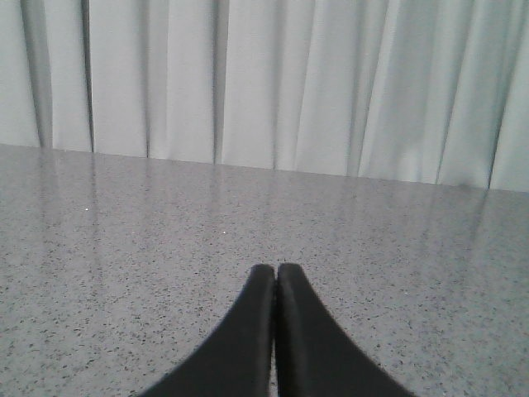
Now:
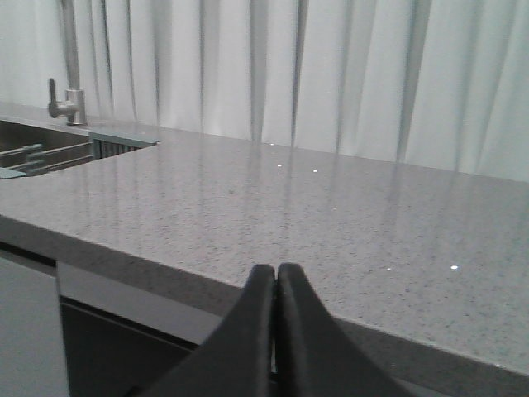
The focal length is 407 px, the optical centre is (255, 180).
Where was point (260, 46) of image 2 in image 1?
[34, 26]
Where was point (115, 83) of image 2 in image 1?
out of view
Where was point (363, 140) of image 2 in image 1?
[173, 140]
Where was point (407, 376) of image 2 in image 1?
out of view
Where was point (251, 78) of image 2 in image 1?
[27, 68]
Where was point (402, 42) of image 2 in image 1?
[201, 24]
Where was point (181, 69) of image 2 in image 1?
out of view
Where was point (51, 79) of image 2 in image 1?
out of view
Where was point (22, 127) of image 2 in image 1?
out of view
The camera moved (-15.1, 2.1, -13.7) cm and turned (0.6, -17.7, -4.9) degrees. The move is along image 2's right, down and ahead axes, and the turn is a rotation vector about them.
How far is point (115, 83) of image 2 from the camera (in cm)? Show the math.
Same point in image 1: out of view, so can't triangulate
Depth by eye ~ 117.7 cm
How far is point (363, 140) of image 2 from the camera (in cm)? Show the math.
Same point in image 1: (173, 140)
Lens distortion: small
Without the rotation = (173, 140) rotated by (-0.6, 17.7, 4.9) degrees = (303, 143)
Shift in x = 303 - 363 = -60 px
Pixels from centre = 303 - 255 = 48 px
Depth = (focal length * move right - pixels from centre * move ahead) / shift = (407 * (-15.1) - 48 * (-13.7)) / (-60) = (-6145.7 - (-657.6)) / (-60) = -5488.1 / (-60) = 91.5 cm
